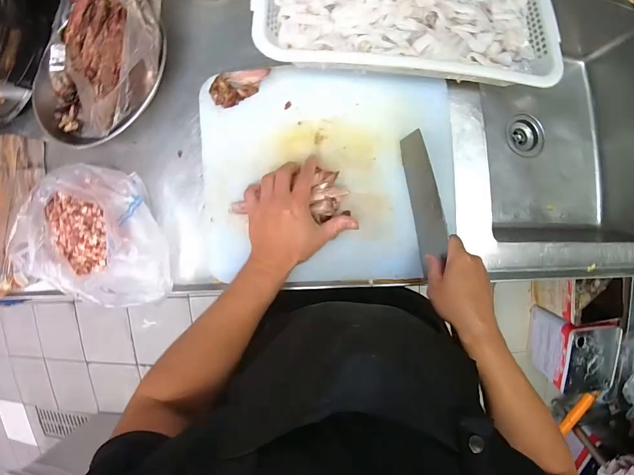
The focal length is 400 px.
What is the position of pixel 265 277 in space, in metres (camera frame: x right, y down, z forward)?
(-0.067, 0.052, 0.515)

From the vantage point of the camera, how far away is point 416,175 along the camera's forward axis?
0.566m

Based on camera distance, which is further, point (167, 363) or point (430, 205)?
point (430, 205)

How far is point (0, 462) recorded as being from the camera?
187.0 centimetres

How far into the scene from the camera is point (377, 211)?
1.961 ft

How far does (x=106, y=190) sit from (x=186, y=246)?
174 mm

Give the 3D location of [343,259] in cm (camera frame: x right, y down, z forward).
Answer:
(4.1, 3.4, 61.0)

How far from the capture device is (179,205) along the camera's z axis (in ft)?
2.147

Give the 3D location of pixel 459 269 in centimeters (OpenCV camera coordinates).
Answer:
(18.2, 3.8, 48.3)

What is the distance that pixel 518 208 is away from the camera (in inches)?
38.16

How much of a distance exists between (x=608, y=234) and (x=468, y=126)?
0.726 meters

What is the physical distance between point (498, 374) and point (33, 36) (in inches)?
36.58

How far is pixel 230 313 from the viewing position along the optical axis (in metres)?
0.476

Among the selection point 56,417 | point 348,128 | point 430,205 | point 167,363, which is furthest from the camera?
point 56,417

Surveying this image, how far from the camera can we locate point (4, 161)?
535 mm

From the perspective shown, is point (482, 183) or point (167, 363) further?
point (482, 183)

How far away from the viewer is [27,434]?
1.757m

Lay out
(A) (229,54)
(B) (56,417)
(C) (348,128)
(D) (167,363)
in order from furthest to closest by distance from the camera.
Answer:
1. (B) (56,417)
2. (A) (229,54)
3. (C) (348,128)
4. (D) (167,363)

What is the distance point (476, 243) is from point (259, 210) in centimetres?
35.7

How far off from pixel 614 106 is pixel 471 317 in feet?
3.051

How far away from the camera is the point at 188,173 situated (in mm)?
637

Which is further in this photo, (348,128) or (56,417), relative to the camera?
(56,417)

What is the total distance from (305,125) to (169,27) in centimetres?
34.6
